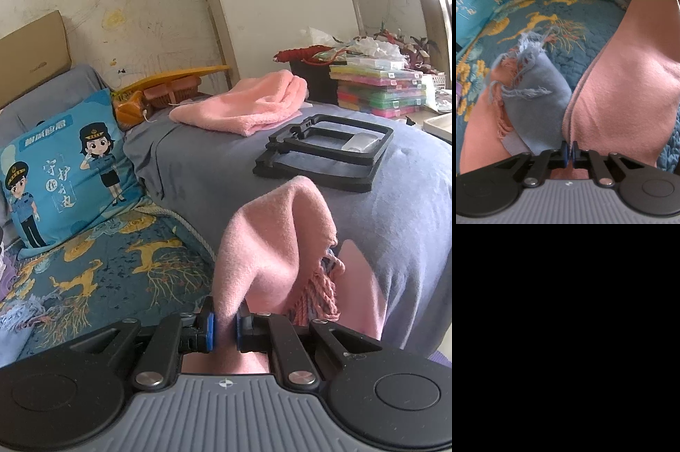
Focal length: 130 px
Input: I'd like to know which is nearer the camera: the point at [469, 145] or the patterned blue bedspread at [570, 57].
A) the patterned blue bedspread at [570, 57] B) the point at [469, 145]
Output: B
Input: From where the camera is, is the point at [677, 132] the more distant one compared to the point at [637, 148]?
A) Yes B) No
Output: A
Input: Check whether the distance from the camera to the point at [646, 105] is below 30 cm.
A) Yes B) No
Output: A
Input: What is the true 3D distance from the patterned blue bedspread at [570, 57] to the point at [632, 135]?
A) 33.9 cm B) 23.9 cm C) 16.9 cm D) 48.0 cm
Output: C
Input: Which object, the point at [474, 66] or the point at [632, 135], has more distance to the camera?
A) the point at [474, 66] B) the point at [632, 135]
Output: A
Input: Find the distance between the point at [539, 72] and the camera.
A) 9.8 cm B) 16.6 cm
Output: B
